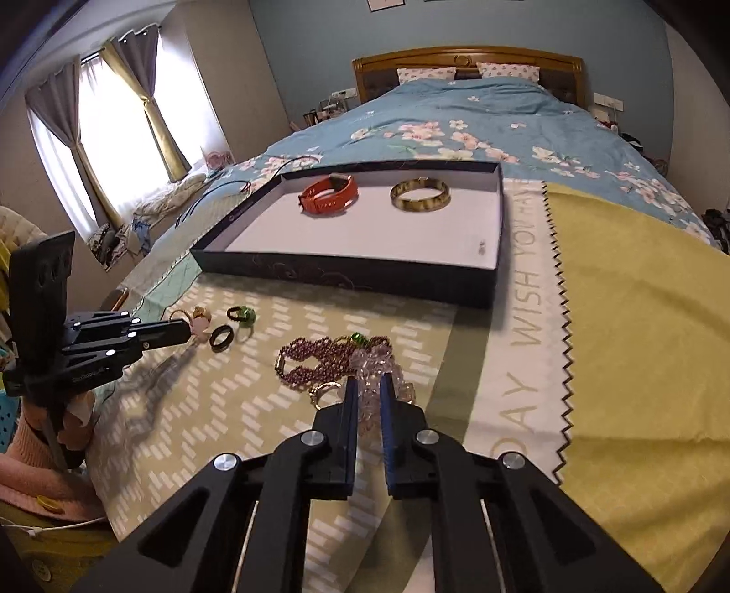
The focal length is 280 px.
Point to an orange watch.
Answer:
(328, 194)

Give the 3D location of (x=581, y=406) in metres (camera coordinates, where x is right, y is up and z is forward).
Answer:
(0.109, -0.046, 0.107)

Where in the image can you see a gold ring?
(321, 390)

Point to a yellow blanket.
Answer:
(638, 342)

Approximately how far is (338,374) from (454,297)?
0.275 feet

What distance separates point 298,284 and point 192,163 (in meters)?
2.781

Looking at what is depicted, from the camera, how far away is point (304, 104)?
7.094 ft

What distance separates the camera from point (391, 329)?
17.1 centimetres

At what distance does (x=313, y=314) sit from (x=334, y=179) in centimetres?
20.1

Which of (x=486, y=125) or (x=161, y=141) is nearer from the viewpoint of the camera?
(x=486, y=125)

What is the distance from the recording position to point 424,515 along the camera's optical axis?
97 millimetres

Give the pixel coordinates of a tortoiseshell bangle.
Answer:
(419,195)

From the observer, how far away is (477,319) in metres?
0.160

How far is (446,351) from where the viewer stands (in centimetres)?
15.1

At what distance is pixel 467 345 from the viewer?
0.150 meters

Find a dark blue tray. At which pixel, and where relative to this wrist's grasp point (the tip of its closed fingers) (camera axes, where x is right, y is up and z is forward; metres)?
(346, 274), offset (-0.014, 0.065, 0.060)

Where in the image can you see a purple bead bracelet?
(315, 361)

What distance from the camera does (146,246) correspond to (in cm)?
155.3

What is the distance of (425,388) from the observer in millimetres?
140

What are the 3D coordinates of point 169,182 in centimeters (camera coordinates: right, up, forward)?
(-177.7, 121.0, 185.6)

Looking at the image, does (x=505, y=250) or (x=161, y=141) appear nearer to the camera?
(x=505, y=250)

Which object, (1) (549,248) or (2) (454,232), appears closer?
(1) (549,248)

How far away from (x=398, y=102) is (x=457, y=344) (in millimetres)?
1708
